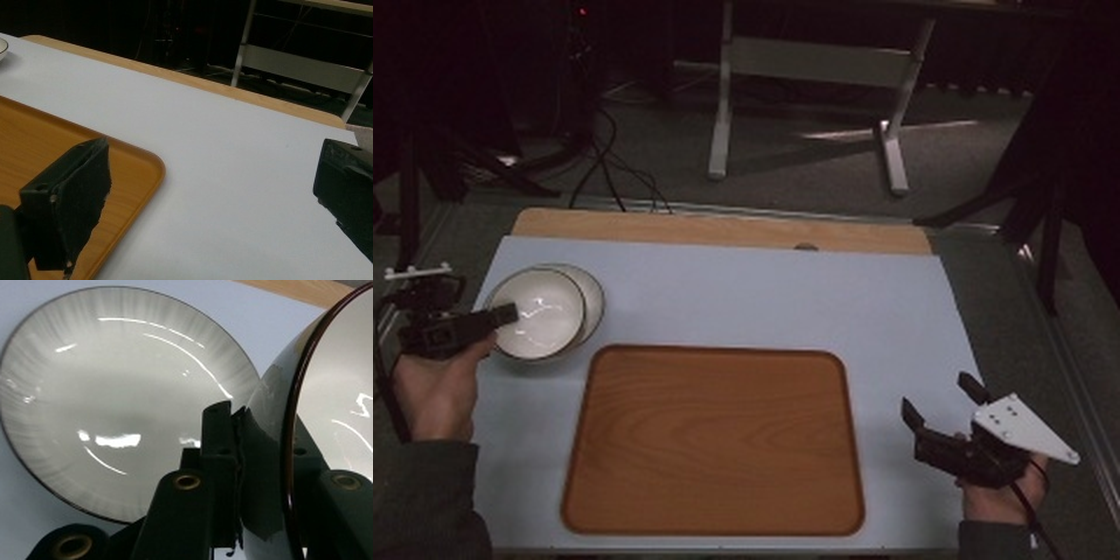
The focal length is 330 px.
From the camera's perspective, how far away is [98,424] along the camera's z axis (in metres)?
0.230

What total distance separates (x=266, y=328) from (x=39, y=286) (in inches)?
8.39

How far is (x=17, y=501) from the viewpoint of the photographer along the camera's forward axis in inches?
7.87

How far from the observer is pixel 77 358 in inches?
9.62

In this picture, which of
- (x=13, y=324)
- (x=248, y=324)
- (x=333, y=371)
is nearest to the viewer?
(x=333, y=371)

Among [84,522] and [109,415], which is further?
[109,415]

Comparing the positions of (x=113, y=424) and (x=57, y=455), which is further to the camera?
(x=113, y=424)

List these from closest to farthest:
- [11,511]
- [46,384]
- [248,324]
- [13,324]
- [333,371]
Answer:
[333,371] < [11,511] < [46,384] < [13,324] < [248,324]

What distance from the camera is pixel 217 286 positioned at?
34.6 centimetres

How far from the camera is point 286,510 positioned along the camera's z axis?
7.0 cm

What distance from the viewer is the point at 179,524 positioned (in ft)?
0.199

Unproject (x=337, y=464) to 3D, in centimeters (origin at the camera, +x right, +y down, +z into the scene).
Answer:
(7.8, 2.3, 16.5)

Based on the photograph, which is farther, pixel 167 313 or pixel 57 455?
pixel 167 313

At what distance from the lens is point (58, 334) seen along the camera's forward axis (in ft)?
0.782

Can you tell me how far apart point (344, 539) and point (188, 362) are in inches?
9.05

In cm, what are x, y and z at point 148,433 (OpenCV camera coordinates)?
(-2.6, 1.0, 23.8)

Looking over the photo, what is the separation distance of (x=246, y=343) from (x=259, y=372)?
0.034 metres

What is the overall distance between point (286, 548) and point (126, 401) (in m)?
0.191

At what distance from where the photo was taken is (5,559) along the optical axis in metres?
0.186

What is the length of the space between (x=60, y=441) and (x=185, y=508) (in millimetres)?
168

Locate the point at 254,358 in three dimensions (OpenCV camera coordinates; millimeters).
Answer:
(66, -59, 317)

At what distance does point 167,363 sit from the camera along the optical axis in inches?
10.58

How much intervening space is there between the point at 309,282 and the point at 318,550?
46.4 centimetres
